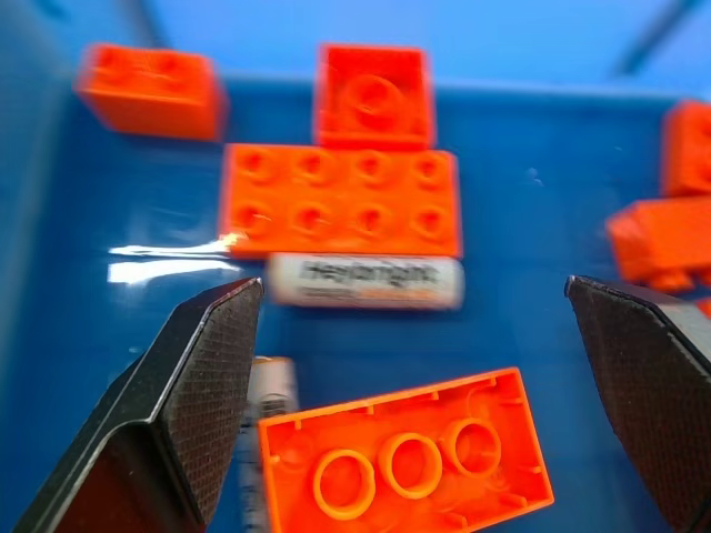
Question: Measure the surface at (678, 114) to the battery @ (364, 282), straight line. Measure in centimetres. Format: JSON
Answer: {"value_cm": 12.0}

Question: Is the battery @ (364, 282) at less than 8 centimeters from the camera? Format: JSON
Answer: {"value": false}

Question: does the surface at (344, 293) sit closer to the lens than the surface at (651, 406) does
Format: JSON
Answer: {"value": false}

Question: how far is it the surface at (344, 293) to the surface at (439, 193)
Measure in centimetres. Format: JSON
Answer: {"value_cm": 4.1}

